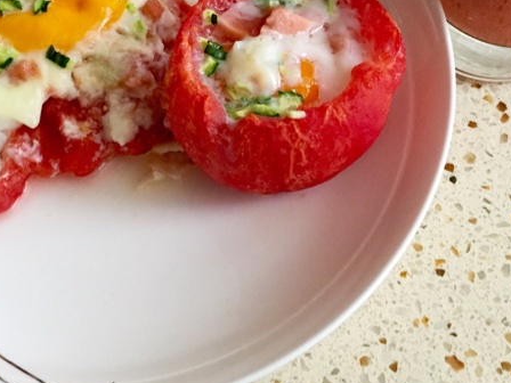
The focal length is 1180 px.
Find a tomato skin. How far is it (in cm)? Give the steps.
Location: (282, 137)
Edges: (175, 135), (403, 62)
Span in the image = √((403 - 175)² + (135 - 62)²) = 239 px
Real span ≈ 6.5 cm
Depth = focal length · real span / span in the image = 1180 · 6.5 / 239 = 32.1 cm
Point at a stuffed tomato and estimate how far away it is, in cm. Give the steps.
Location: (282, 78)
Edges: (181, 144), (387, 11)
Span in the image = √((387 - 181)² + (144 - 11)²) = 245 px
Real span ≈ 6.8 cm
Depth = focal length · real span / span in the image = 1180 · 6.8 / 245 = 32.8 cm
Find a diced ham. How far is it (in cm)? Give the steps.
Location: (290, 22)
Edges: (266, 19), (321, 25)
Span in the image = √((321 - 266)² + (25 - 19)²) = 55 px
Real span ≈ 1.6 cm
Depth = focal length · real span / span in the image = 1180 · 1.6 / 55 = 34.3 cm
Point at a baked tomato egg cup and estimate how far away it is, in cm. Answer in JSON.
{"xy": [11, 45], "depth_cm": 34.1}
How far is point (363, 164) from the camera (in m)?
0.335
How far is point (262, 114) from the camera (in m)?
0.317
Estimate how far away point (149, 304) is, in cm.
31.5
